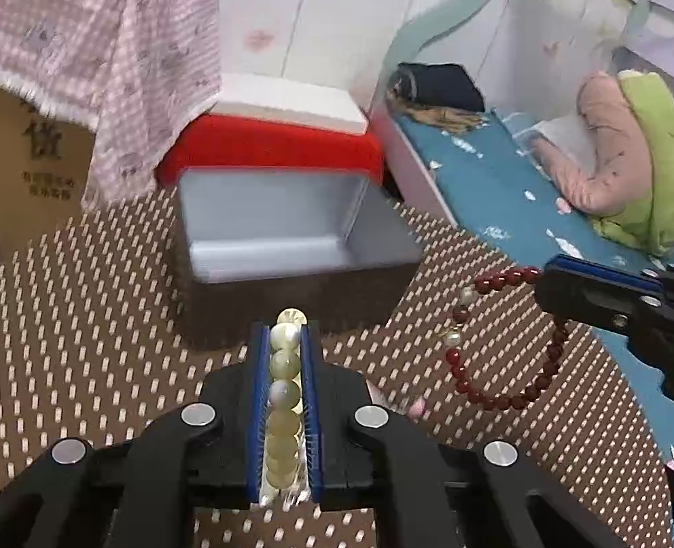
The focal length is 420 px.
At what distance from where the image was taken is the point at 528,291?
0.385 meters

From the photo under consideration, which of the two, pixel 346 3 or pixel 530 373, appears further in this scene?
pixel 346 3

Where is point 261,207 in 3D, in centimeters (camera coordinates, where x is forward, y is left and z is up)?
(29.6, 5.4, 4.7)

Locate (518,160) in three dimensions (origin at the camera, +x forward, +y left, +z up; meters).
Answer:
(1.415, -0.682, 0.397)

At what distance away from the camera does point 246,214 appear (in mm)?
296

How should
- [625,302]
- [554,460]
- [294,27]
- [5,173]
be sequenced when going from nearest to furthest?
1. [625,302]
2. [554,460]
3. [5,173]
4. [294,27]

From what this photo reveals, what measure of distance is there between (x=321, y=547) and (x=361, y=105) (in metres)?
1.644

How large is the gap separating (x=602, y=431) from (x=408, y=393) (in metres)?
0.186

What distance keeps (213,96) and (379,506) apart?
1312 mm

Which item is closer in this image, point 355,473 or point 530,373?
point 355,473

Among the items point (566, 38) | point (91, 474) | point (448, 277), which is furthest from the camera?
point (566, 38)

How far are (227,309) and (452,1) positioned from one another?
1583mm

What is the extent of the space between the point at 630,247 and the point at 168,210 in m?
1.504

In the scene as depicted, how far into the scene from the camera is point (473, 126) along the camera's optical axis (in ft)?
4.928

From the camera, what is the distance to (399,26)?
1.382 metres

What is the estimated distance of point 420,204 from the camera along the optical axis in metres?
1.207

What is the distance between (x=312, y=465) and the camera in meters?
0.076

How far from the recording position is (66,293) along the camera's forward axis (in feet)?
0.775

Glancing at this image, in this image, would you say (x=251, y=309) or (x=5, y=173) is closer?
(x=251, y=309)

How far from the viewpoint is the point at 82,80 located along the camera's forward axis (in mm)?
616

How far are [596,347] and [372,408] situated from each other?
367 mm

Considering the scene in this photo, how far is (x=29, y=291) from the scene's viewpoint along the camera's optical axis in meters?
0.225

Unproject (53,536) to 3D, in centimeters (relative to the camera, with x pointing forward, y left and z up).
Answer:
(4.5, 4.2, -4.4)
